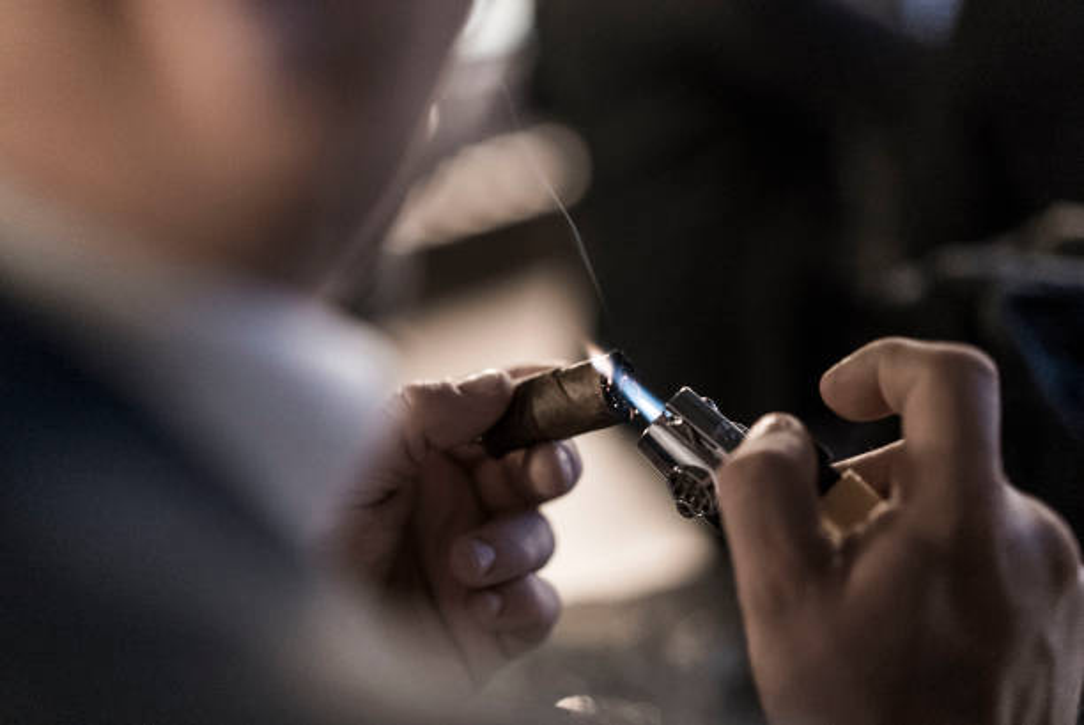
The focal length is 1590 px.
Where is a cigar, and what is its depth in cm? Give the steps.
Pixel: (562, 405)
Endpoints: (482, 440), (629, 369)
Apparent size = sqrt((629 - 482)^2 + (440 - 369)^2) = 163 px
Real size ≈ 5.2 cm
Distance from the camera = focal length * real size / apparent size = 1590 * 5.2 / 163 = 50.7 cm
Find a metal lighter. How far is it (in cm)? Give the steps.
Pixel: (707, 451)
Endpoints: (642, 433), (872, 509)
Apparent size = sqrt((872 - 642)^2 + (509 - 433)^2) = 242 px
Real size ≈ 7.1 cm
Distance from the camera = focal length * real size / apparent size = 1590 * 7.1 / 242 = 46.6 cm
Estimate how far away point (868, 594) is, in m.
0.41
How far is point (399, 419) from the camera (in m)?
0.57
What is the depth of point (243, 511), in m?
0.39
